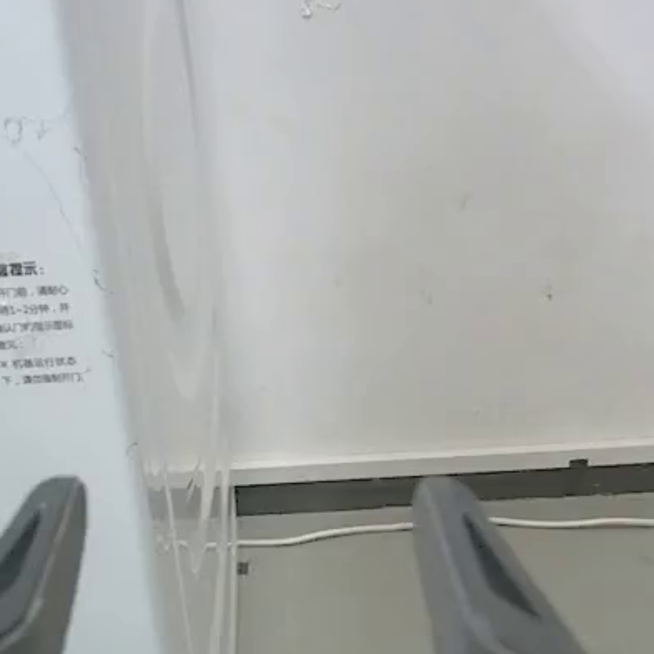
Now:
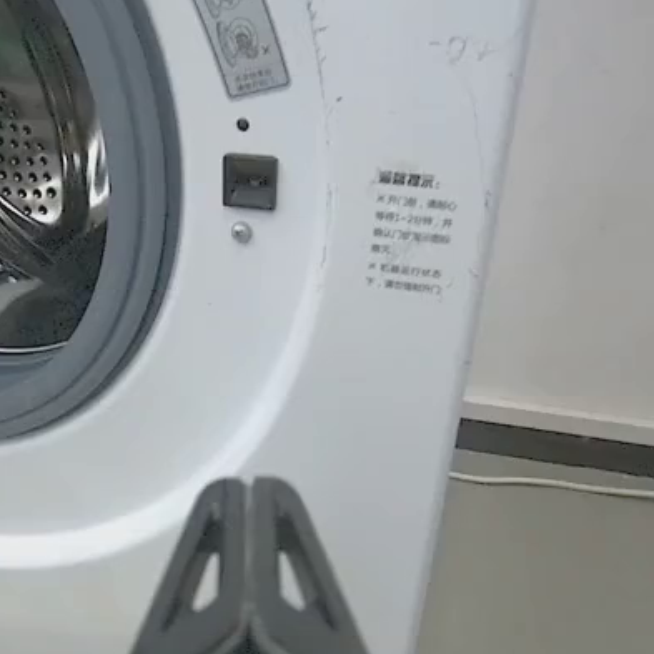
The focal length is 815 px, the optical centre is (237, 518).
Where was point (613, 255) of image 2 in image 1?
[349, 307]
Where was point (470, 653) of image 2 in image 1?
out of view
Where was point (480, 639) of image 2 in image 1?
out of view
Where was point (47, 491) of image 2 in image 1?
out of view
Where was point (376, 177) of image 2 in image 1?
out of view
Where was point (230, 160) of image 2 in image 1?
out of view
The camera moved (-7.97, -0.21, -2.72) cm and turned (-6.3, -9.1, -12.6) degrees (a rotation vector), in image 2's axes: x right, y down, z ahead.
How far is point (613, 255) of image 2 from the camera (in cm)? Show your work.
Match in image 1: (349, 307)
Lens distortion: small
With the camera's turn undone = (349, 307) rotated by (6.3, 9.1, 12.6) degrees = (548, 245)
Parallax in x = 548 - 613 = -65 px
Pixels from centre = 548 - 237 = 311 px
Depth = (focal length · move right - pixels from centre · move ahead) / parallax = (815 · (-7.97) - 311 · (-2.72)) / (-65) = (-6495.55 - (-845.92)) / (-65) = -5649.63 / (-65) = 86.9 cm
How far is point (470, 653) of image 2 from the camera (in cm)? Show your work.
Match in image 1: out of view, so can't triangulate
Depth by eye ≈ 79.5 cm
